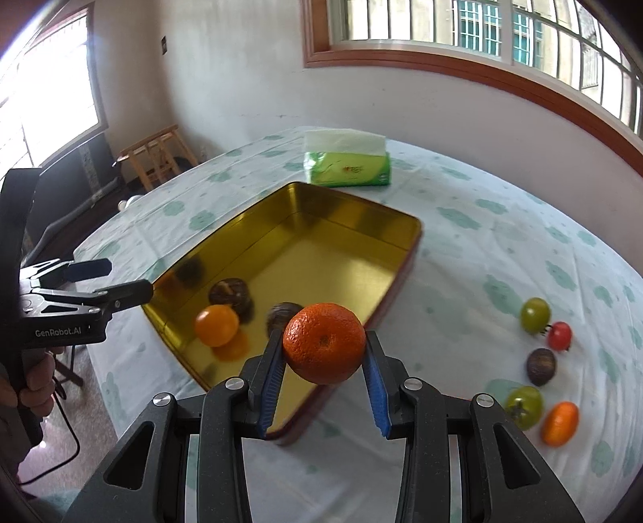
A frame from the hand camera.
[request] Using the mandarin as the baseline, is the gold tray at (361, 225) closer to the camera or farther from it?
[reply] Farther.
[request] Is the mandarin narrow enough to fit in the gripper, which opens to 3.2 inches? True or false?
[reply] True.
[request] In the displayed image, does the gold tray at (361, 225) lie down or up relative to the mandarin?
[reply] Up.
